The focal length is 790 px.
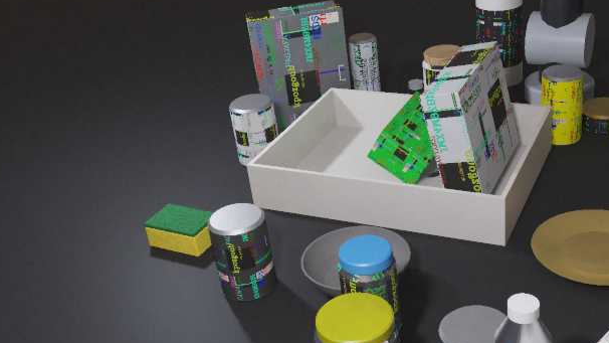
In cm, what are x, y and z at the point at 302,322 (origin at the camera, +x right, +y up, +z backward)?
(-0.2, -18.8, -98.4)

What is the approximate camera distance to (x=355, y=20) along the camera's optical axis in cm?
200.3

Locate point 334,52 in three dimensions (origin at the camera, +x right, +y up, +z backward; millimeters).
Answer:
(54, 216, -1438)

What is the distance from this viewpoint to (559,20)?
4.448 ft

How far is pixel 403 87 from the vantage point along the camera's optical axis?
1.592 m

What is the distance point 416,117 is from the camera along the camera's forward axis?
49.87 inches

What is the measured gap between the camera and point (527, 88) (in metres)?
1.438

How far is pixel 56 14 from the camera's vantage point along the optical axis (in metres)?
2.390

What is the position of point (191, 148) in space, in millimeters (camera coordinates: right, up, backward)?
(-207, 42, -1466)

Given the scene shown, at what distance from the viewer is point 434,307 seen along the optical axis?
0.974 metres

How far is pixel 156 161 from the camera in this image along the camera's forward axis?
4.716 feet

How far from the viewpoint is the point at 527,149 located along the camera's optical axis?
3.745 feet
